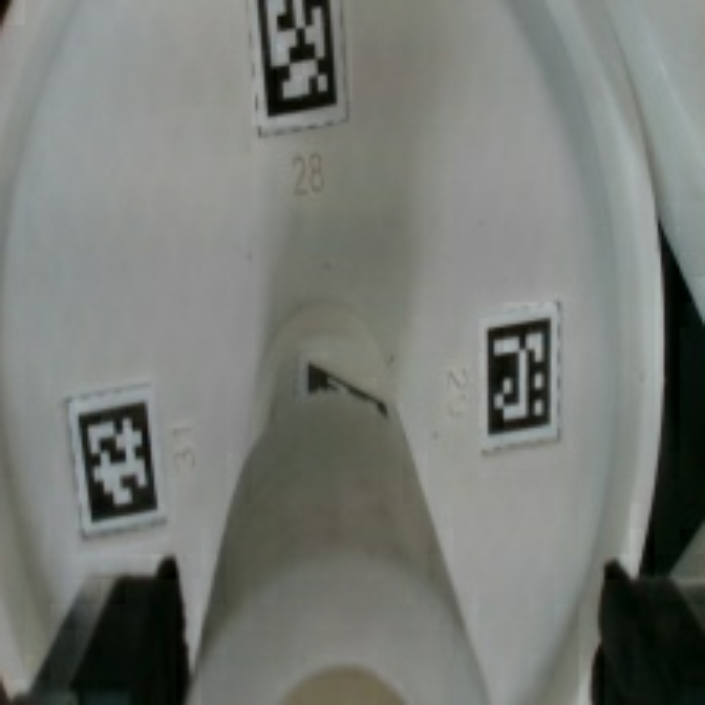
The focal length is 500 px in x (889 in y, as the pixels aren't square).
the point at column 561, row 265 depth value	0.154 metres
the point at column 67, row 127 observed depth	0.136 metres
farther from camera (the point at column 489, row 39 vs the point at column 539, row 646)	The point at column 539, row 646
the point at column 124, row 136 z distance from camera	0.139 metres
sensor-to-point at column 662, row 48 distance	0.125 metres
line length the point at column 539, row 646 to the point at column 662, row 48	0.111 metres
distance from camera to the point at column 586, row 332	0.157 metres
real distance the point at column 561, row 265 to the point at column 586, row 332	0.015 metres
